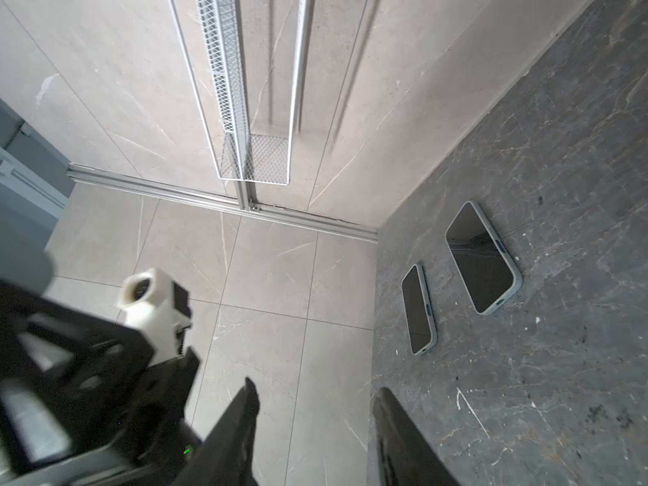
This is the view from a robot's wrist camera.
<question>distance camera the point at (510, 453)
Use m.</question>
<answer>Roughly 0.293 meters.</answer>
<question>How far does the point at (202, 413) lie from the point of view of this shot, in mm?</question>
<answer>Roughly 676 millimeters.</answer>
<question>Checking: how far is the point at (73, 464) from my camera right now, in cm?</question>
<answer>Roughly 11.6 centimeters.</answer>
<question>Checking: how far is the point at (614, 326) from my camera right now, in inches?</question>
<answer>Roughly 8.9 inches.</answer>
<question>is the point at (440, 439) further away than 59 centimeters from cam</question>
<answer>Nope.</answer>
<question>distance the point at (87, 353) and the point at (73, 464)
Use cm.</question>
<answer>Roughly 4.9 centimeters.</answer>
